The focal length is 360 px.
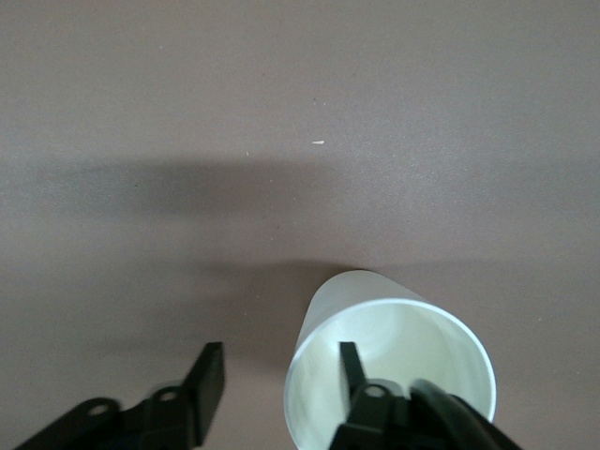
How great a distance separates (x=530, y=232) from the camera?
0.204m

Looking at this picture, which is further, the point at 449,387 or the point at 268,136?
the point at 268,136

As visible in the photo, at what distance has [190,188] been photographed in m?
0.202

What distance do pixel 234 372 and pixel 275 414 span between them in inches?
1.43

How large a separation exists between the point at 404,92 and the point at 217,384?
173 millimetres

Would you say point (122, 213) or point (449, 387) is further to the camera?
point (122, 213)

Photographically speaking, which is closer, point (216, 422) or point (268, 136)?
point (268, 136)

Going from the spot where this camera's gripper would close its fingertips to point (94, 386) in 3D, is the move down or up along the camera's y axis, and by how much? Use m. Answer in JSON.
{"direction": "down", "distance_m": 0.037}

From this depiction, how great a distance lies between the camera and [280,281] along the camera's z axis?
20.8 cm

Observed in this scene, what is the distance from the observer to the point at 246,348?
214 mm

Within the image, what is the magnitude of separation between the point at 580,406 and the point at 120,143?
309 mm

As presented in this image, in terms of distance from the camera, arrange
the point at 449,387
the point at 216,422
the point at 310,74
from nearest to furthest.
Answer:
the point at 449,387 → the point at 310,74 → the point at 216,422

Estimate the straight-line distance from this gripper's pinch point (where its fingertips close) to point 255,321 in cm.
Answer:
5.1

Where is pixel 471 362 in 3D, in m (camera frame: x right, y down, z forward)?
(0.065, 0.052, 0.138)

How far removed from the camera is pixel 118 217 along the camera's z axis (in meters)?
0.204

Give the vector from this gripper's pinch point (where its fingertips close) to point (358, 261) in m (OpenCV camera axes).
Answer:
(0.043, -0.040, 0.043)

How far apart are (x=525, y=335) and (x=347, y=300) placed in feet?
0.458

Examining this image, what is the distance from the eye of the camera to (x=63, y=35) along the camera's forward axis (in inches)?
7.56

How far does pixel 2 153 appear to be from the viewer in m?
0.200

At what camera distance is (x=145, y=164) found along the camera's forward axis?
0.200 meters

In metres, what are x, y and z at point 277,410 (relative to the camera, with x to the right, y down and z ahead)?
(-0.015, 0.111, 0.218)

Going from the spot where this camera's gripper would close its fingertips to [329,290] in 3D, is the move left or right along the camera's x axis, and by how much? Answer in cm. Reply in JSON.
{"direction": "right", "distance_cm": 2.4}

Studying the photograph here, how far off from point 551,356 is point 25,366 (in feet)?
1.031

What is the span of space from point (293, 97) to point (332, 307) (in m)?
0.117

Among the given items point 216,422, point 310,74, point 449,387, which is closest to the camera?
point 449,387

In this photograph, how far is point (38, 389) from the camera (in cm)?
21.8

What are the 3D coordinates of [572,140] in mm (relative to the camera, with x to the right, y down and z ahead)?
(148, -47, 197)
